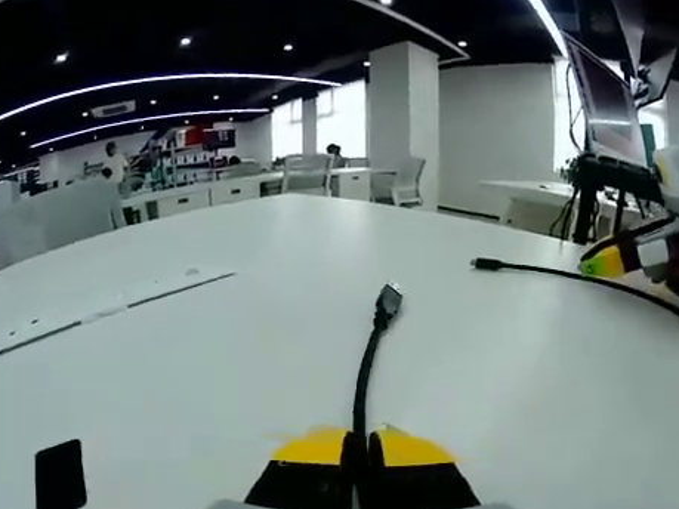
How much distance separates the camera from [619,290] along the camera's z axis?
0.239 metres

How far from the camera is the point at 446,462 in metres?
0.073

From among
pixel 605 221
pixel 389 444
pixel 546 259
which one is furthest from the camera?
pixel 605 221

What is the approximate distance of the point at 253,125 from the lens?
20.386 ft

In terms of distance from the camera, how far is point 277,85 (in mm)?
5666

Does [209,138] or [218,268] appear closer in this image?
[218,268]

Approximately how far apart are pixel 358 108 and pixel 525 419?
6.083 metres

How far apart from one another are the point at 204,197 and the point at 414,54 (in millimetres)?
3400

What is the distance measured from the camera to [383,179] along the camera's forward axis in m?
3.396

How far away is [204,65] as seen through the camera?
4060mm

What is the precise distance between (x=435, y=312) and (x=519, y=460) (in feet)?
0.458

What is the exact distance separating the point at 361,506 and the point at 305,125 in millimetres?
6559

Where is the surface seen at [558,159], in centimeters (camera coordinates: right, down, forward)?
(313.5, -146.4, 357.8)

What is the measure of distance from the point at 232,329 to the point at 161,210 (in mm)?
2078

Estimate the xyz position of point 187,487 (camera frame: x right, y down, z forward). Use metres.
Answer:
(-0.065, 0.093, 0.090)

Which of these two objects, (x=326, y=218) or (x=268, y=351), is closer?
(x=268, y=351)

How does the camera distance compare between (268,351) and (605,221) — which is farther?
(605,221)

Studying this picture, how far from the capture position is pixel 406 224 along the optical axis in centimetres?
52.8

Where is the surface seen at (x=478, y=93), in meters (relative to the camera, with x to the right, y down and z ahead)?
(2.238, -2.703, 4.313)

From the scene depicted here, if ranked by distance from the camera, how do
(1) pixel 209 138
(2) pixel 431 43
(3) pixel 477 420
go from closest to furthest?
(3) pixel 477 420 < (2) pixel 431 43 < (1) pixel 209 138

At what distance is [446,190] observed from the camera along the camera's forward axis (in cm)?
520.4

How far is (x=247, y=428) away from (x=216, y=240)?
1.309 feet

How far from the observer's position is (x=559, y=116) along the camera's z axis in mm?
3377
